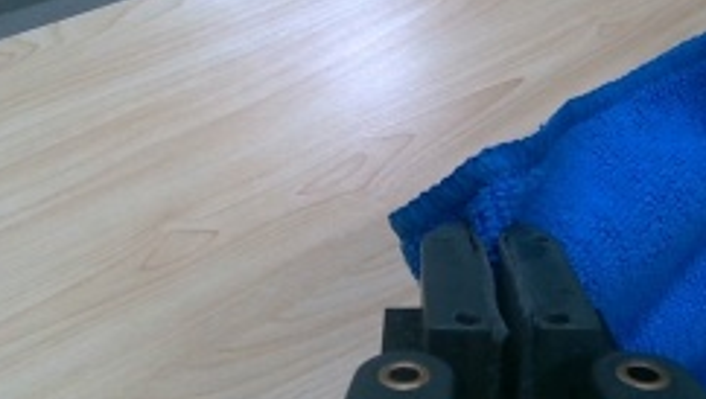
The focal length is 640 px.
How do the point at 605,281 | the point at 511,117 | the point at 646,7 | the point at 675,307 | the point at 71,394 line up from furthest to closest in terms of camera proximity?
the point at 646,7 > the point at 511,117 > the point at 71,394 > the point at 675,307 > the point at 605,281

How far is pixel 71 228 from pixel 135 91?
0.286 ft

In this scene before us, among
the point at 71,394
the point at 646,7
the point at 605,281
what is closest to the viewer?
the point at 605,281

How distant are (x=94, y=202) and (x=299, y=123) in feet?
0.311

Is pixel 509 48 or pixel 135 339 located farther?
pixel 509 48

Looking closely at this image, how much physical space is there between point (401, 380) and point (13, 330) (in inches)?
8.23

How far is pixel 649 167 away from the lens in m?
0.131

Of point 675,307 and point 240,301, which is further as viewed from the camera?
point 240,301

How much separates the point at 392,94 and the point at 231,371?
0.161m

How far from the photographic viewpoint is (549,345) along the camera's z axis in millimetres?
71

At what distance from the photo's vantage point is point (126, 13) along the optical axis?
1.226ft

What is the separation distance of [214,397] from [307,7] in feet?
0.780

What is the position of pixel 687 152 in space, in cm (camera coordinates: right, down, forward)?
(7.2, -1.0, 13.1)

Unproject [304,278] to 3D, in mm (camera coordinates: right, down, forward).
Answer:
(-18, 31, 245)

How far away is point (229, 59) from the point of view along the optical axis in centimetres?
34.2

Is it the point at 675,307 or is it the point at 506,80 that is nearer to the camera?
the point at 675,307

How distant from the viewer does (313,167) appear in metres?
0.286

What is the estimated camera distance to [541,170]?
0.373 ft

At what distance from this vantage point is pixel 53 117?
315mm

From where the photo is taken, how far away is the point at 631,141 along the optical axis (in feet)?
0.431

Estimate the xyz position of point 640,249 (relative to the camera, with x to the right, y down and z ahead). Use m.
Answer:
(0.058, 0.010, 0.121)

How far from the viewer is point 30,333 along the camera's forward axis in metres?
0.235

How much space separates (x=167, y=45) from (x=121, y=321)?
6.73 inches
